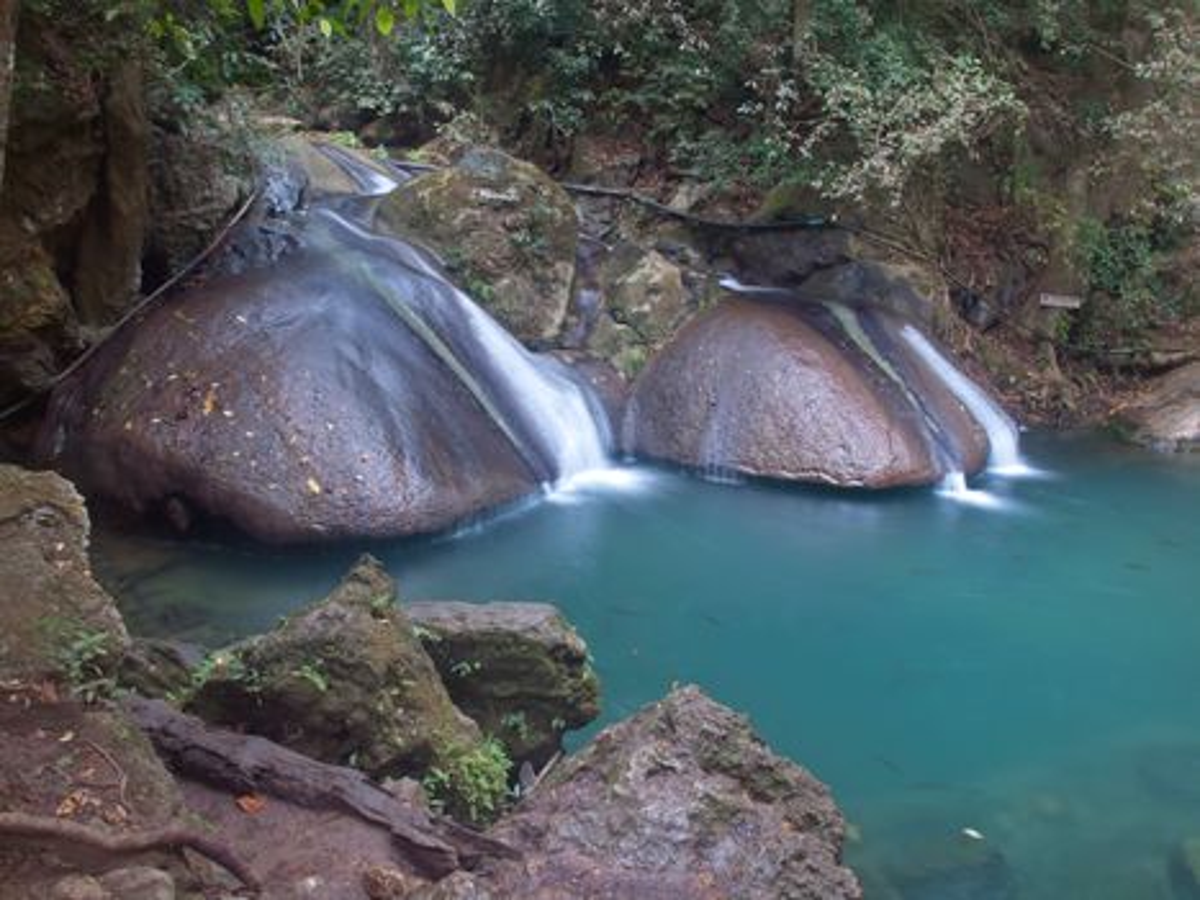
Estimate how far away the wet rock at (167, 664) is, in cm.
391.8
